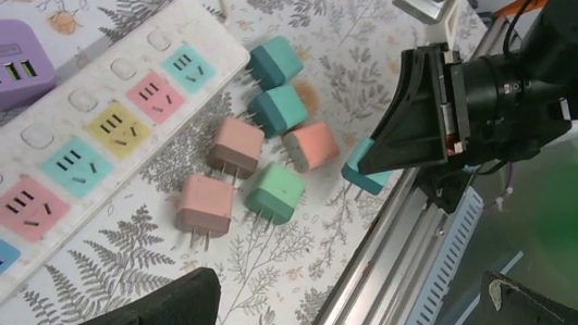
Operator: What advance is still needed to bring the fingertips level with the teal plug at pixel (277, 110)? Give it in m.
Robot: Something like 0.267 m.
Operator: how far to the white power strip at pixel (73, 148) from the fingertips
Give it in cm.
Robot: That's about 26.2 cm.
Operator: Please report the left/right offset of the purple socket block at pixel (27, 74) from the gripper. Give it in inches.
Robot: Approximately 9.0 in left.
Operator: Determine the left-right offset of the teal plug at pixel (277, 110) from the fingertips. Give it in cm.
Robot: Roughly 7.0 cm left for the teal plug at pixel (277, 110).
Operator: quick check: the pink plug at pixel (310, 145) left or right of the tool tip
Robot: Easy: left.
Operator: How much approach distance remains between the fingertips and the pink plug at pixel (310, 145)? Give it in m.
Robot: Roughly 0.253 m.
